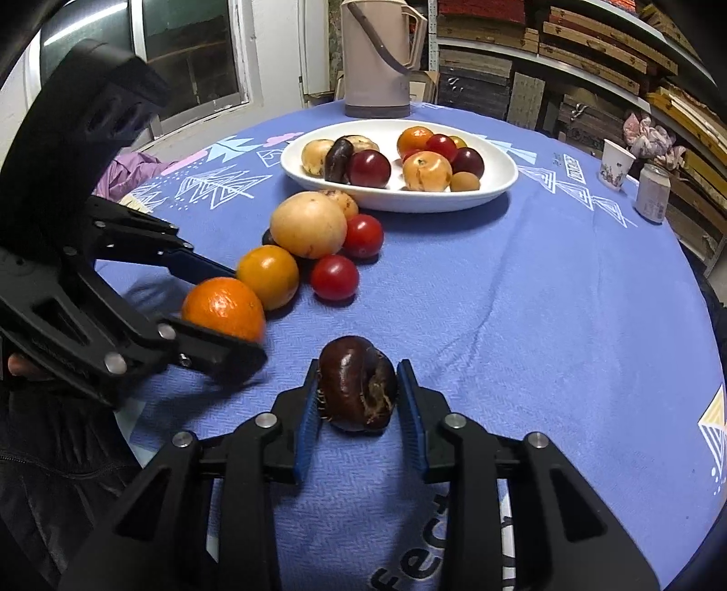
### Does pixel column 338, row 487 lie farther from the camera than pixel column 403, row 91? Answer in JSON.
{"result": false}

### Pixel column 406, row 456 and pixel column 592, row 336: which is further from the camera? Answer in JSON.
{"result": "pixel column 592, row 336"}

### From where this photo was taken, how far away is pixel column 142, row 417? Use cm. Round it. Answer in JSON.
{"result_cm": 11}

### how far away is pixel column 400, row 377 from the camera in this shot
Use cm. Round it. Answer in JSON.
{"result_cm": 11}

